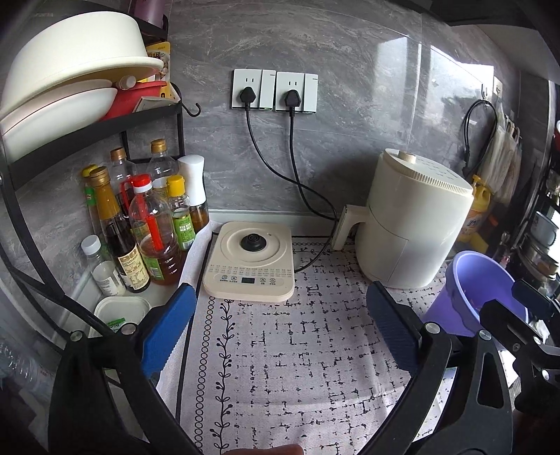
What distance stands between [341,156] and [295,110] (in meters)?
0.155

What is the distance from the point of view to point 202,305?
1.176 ft

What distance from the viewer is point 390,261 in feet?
1.239

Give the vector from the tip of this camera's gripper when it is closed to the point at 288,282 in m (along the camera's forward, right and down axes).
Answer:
(0.258, 0.017, 0.073)

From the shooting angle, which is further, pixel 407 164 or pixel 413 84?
pixel 413 84

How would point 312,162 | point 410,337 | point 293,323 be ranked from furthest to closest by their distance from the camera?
point 312,162 → point 293,323 → point 410,337

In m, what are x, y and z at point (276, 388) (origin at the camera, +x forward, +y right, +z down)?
(0.246, -0.005, 0.238)

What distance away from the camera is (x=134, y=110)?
0.694 feet

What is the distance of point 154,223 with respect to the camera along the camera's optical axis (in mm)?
313

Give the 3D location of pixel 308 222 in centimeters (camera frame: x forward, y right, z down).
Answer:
(55.5, 7.6, -0.4)

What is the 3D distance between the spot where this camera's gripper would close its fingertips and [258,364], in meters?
0.234

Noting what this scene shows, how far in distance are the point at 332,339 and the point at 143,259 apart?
37.3cm

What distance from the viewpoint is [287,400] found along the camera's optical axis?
23.0 cm

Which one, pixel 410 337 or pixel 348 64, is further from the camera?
pixel 348 64

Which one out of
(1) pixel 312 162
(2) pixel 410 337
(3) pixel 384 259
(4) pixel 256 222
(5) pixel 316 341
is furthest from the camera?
(4) pixel 256 222

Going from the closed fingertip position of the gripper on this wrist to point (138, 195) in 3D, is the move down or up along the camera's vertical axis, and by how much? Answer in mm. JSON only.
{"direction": "up", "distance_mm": 82}

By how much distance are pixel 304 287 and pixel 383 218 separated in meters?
0.204

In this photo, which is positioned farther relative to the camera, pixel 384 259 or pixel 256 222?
pixel 256 222

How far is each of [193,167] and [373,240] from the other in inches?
15.28

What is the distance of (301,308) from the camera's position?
0.376 meters

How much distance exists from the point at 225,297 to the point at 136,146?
16.07 inches

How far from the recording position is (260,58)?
34.6cm

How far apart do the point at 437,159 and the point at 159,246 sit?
2.362 feet

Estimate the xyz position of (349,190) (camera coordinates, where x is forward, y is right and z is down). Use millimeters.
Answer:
(528, 179, -87)

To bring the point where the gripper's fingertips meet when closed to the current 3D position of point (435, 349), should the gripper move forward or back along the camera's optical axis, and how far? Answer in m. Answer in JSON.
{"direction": "back", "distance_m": 0.079}

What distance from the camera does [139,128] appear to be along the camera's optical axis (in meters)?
0.392

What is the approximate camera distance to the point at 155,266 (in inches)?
13.85
